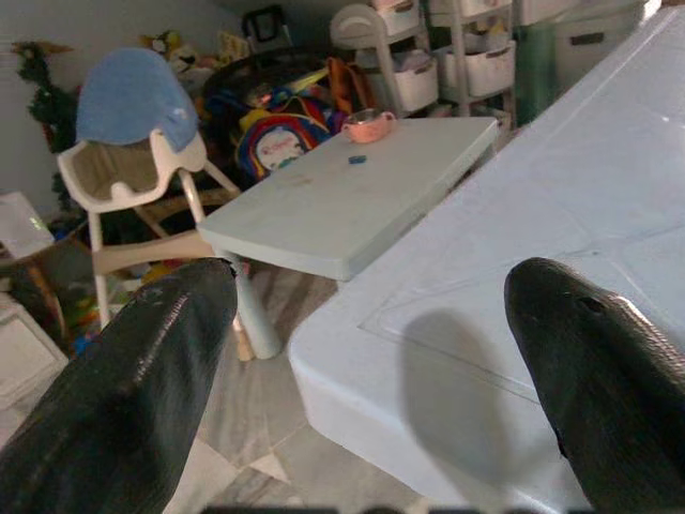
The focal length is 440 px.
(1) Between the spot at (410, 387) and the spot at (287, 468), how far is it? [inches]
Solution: About 35.8 inches.
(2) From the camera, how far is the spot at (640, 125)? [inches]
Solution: About 11.9 inches from the camera.
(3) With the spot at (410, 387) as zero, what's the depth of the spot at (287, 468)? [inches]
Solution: About 31.2 inches further away.
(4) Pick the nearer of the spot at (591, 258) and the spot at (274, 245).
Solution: The spot at (591, 258) is closest.
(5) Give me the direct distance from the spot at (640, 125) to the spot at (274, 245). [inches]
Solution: Looks like 26.1 inches.
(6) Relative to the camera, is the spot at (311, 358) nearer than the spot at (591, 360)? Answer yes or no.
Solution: no
